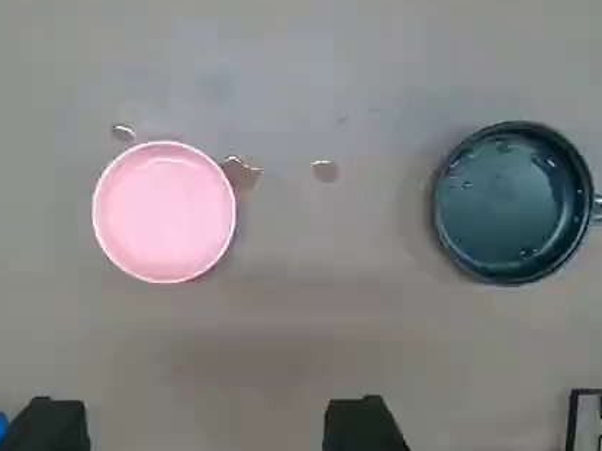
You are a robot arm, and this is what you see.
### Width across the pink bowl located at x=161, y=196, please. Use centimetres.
Around 13.4 centimetres across.

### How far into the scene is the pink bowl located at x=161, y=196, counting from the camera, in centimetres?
Roughly 56.0 centimetres from the viewpoint.

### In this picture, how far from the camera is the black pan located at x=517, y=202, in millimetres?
It's roughly 575 millimetres from the lens.

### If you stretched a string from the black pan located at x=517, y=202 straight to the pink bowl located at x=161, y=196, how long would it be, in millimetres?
roughly 363 millimetres

